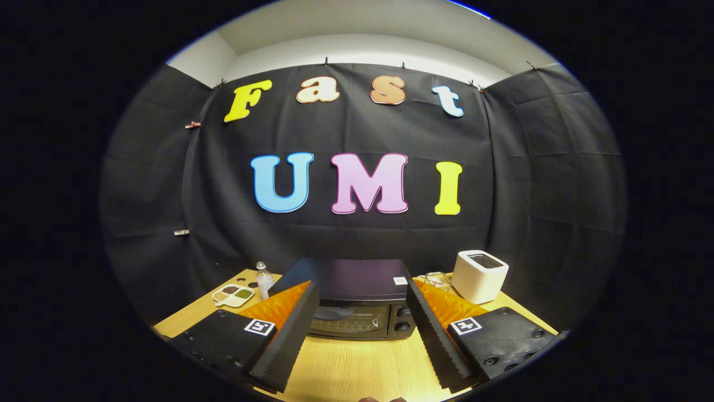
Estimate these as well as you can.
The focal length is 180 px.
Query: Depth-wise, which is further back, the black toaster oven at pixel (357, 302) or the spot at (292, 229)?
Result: I think the spot at (292, 229).
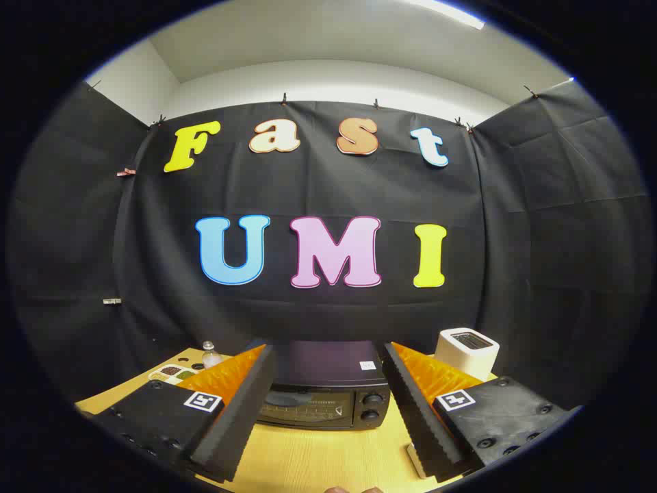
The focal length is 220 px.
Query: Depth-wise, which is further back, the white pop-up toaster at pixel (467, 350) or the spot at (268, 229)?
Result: I think the spot at (268, 229).
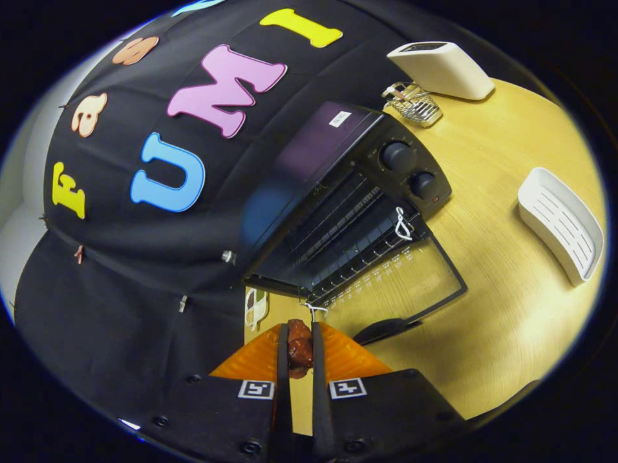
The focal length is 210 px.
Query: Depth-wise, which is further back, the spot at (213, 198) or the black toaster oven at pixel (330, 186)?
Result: I think the spot at (213, 198).
